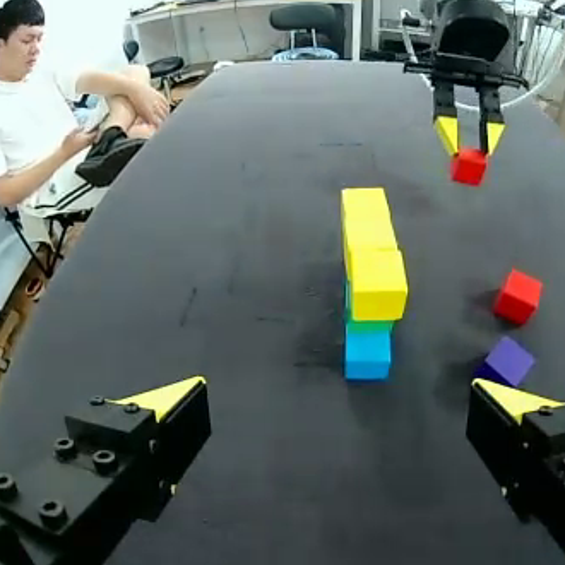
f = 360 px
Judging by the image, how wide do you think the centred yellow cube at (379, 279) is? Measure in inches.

around 1.2 inches

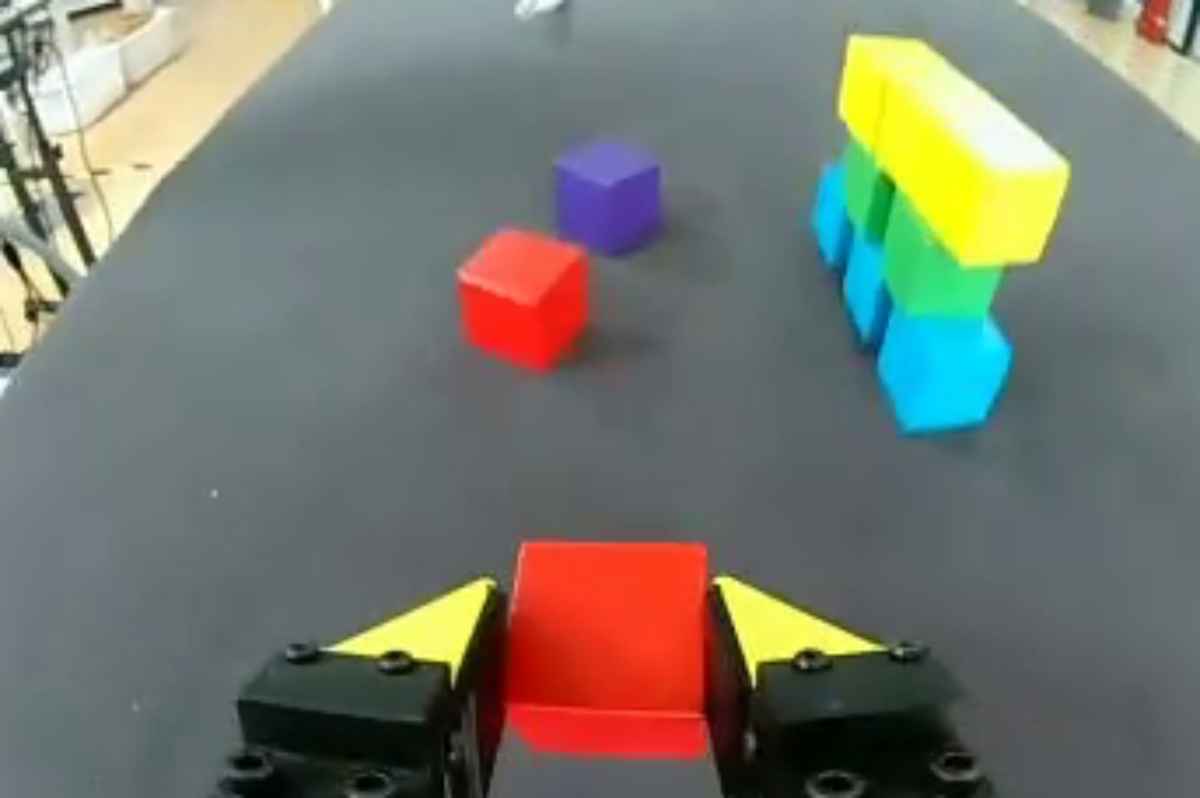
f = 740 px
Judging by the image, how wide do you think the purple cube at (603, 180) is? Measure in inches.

around 1.6 inches

